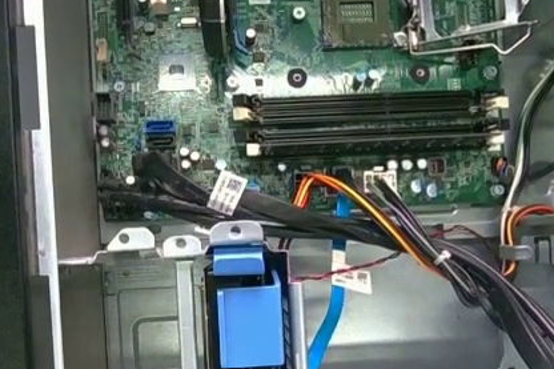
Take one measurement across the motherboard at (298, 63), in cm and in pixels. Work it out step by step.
Real span ≈ 24.1 cm
Edge pixels: (95, 63), (498, 63)
Span in the image = 498 - 95 = 403 px
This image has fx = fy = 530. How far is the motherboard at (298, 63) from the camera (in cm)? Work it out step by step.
Distance from the camera = focal length × real span / span in the image = 530 × 24.1 / 403 = 31.7 cm
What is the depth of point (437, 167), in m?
0.312
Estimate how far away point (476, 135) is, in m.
0.286
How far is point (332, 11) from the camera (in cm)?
31.5
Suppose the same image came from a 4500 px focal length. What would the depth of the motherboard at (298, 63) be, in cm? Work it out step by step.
Distance from the camera = focal length × real span / span in the image = 4500 × 24.1 / 403 = 269.1 cm
